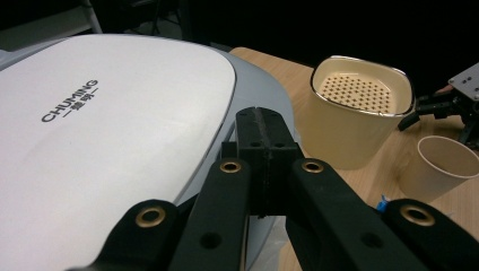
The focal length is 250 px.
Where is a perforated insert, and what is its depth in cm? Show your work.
Location: (351, 89)
Edge pixels: (322, 82), (390, 99)
Size in pixels = √((390 − 322)² + (99 − 82)²) = 70 px
True size ≈ 10.6 cm
Distance = focal length × true size ÷ size in pixels = 250 × 10.6 ÷ 70 = 37.9 cm
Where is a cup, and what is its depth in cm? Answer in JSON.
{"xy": [429, 177], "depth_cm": 32.7}
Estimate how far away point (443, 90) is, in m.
0.434
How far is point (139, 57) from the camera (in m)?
0.167
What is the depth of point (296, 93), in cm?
56.1
